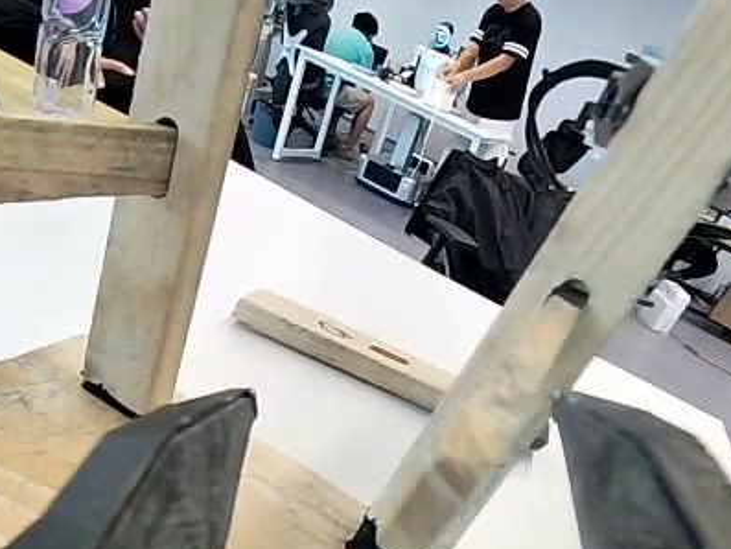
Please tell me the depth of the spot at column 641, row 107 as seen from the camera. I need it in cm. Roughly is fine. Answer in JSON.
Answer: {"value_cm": 18}
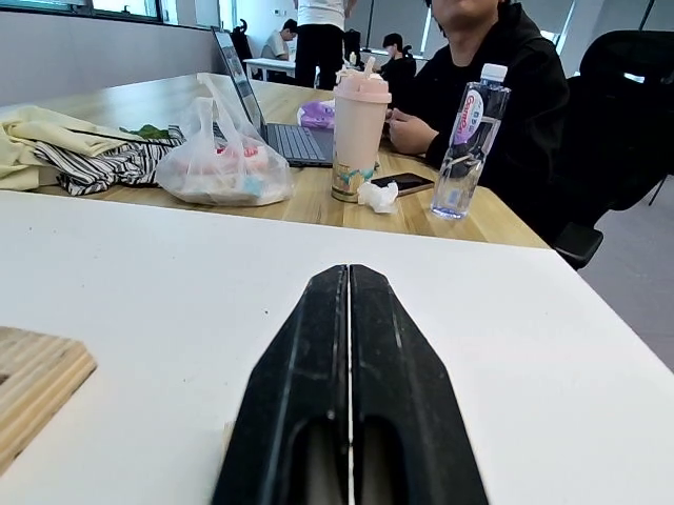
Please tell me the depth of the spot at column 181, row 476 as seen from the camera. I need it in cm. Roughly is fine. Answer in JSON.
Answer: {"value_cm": 17}
